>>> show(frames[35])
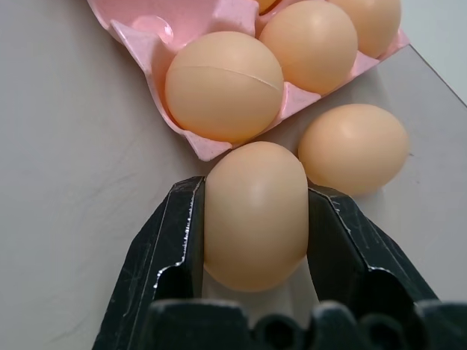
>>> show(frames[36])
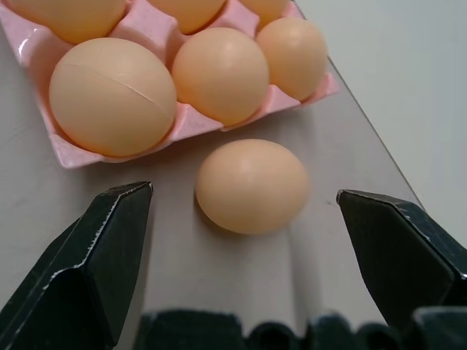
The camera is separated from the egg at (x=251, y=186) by 10.4 cm.
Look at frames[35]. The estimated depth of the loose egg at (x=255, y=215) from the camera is 8.0 cm.
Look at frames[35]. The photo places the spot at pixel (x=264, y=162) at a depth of 9.1 cm.
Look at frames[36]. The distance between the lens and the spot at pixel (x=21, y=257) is 9.3 cm.
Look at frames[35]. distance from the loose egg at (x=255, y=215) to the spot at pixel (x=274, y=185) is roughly 1.1 cm
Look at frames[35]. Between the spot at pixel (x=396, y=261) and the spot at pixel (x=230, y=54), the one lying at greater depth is the spot at pixel (x=230, y=54).
